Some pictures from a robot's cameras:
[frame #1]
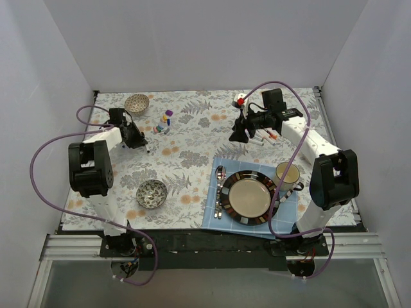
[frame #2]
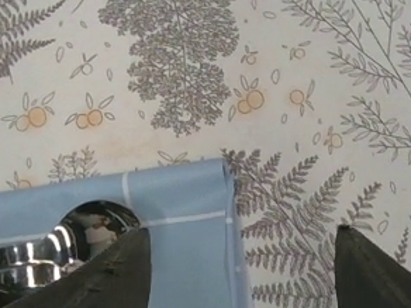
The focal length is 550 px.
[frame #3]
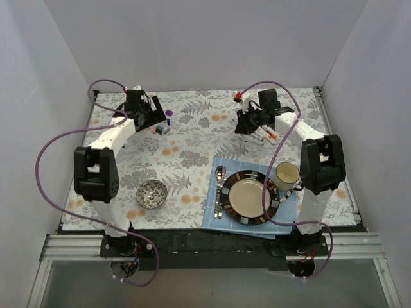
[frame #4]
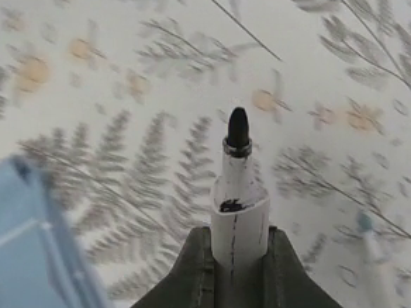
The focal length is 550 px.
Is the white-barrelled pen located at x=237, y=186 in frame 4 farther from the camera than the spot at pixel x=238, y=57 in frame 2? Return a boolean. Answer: False
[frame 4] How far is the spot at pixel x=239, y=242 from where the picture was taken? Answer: 11.5 cm.
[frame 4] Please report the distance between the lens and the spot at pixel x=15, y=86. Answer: 26.6 cm.
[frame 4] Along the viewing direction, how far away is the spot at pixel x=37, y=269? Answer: 24.9 cm.
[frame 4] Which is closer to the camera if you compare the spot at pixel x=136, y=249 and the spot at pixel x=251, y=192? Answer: The spot at pixel x=251, y=192.
